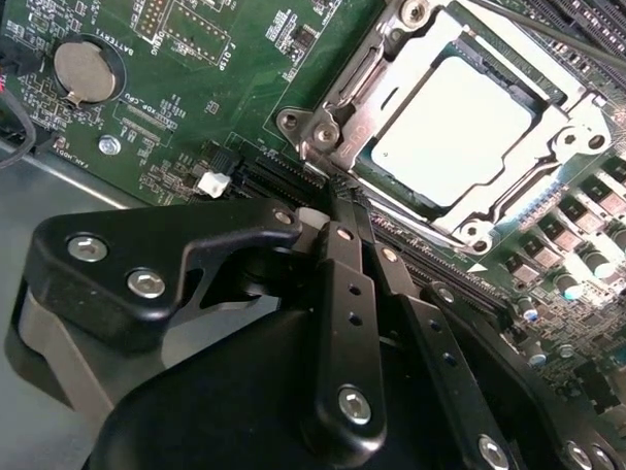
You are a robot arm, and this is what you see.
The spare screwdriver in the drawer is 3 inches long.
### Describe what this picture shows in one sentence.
A black robotic gripper reaches over a green motherboard, near a shiny processor held in a metal socket frame.

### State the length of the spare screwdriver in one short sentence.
The spare screwdriver is 3 inches long.

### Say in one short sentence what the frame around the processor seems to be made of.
It seems to be made of metal.

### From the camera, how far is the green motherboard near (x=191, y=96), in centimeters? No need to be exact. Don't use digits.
Fourteen centimetres

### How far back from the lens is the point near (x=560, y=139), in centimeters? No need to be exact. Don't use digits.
Fourteen centimetres

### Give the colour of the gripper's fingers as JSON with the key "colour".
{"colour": "black"}

